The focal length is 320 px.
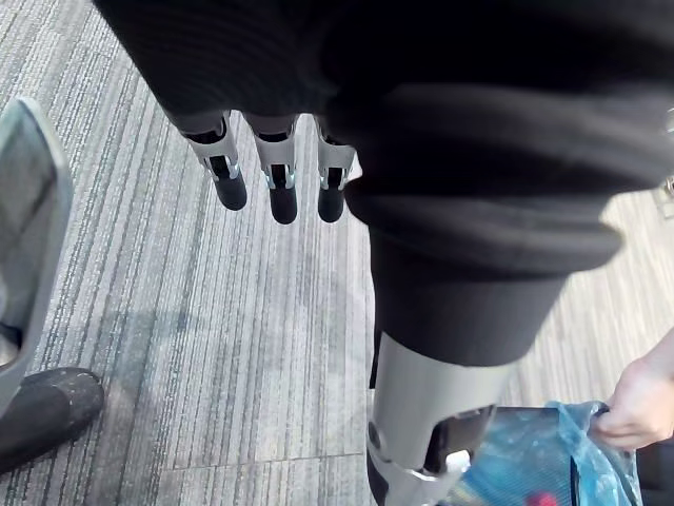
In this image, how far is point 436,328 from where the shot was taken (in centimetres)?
6.8

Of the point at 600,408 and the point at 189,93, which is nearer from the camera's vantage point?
the point at 189,93

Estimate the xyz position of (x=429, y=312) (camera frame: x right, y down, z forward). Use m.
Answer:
(0.018, 0.010, 0.067)

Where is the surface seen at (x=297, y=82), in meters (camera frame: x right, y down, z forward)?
(-0.010, -0.037, 0.064)

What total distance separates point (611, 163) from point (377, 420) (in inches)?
3.07

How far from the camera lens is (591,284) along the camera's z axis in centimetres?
110.6

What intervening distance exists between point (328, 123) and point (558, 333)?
1007 millimetres

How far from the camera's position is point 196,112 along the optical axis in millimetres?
83

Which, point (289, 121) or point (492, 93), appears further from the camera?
point (289, 121)

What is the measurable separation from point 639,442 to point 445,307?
435 millimetres

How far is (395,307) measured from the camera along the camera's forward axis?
0.073m

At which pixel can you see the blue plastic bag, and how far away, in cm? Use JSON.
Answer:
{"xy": [548, 464], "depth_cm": 35.3}

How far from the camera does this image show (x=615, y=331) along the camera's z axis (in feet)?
3.773

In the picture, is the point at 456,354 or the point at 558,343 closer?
the point at 456,354

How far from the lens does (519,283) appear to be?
2.42 inches

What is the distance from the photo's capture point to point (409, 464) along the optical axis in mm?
87

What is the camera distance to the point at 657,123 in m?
0.049
